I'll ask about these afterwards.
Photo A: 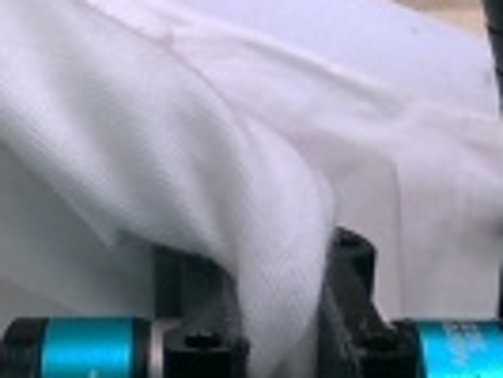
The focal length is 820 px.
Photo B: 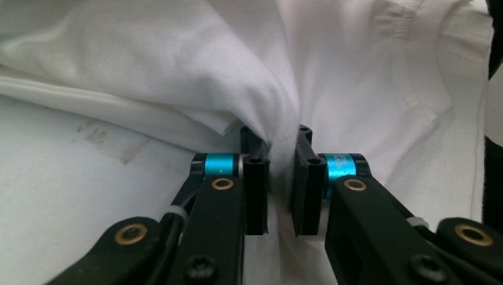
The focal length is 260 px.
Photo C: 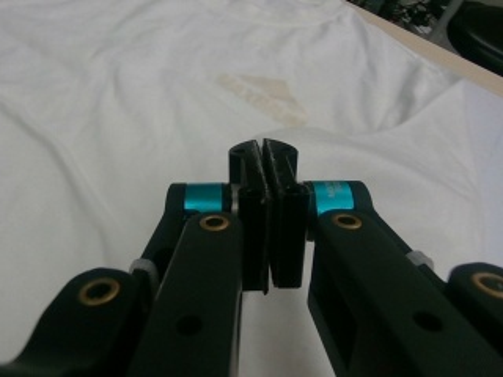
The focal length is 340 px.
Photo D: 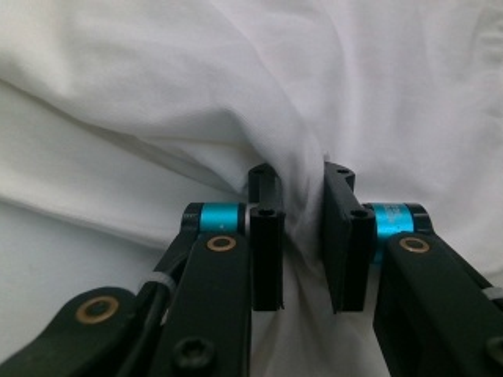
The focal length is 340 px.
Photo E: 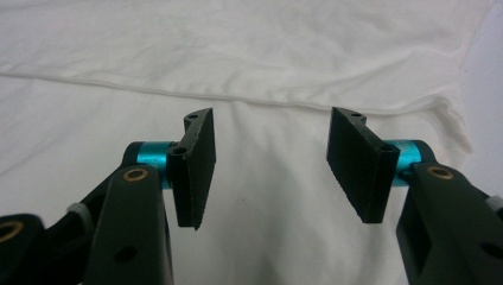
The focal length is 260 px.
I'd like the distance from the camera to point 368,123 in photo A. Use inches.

12.6

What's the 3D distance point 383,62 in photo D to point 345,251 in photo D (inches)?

5.0

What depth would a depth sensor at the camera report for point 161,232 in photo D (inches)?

4.2

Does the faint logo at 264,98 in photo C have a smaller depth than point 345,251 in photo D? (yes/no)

no

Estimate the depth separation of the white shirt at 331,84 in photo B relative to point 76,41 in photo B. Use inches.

1.8

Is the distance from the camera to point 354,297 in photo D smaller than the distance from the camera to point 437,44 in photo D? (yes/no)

yes

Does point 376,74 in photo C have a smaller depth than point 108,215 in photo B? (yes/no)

no

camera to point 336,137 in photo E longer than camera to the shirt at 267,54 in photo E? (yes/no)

no

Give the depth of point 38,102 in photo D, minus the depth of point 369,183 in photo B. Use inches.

1.9

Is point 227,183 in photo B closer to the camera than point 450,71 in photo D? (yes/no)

yes

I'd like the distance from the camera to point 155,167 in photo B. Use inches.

4.8

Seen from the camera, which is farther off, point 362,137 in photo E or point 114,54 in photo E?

point 114,54 in photo E

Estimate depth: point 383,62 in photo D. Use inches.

6.6

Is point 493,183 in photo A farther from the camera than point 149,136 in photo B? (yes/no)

yes

